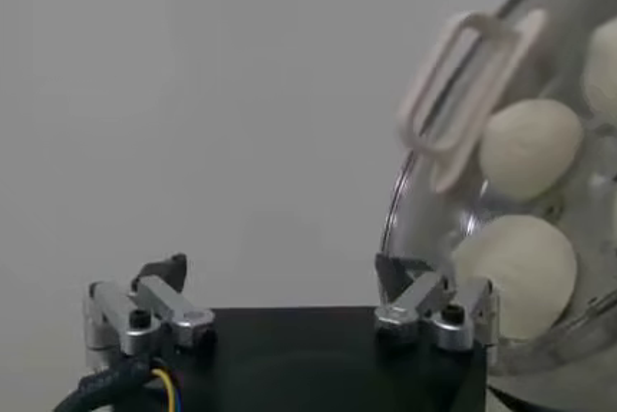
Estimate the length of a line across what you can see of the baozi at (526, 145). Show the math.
Physical size ≈ 7.4 cm
Opposite edges: (489, 183), (565, 107)
Apparent size = √((565 - 489)² + (183 - 107)²) = 107 px
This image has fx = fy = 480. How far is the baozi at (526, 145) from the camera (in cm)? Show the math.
Distance = focal length · physical size / apparent size = 480 · 7.4 / 107 = 33.2 cm
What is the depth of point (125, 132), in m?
0.591
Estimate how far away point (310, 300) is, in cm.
61.6
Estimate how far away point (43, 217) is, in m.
0.599
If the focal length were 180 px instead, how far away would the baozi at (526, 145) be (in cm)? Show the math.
Distance = focal length · physical size / apparent size = 180 · 7.4 / 107 = 12.4 cm
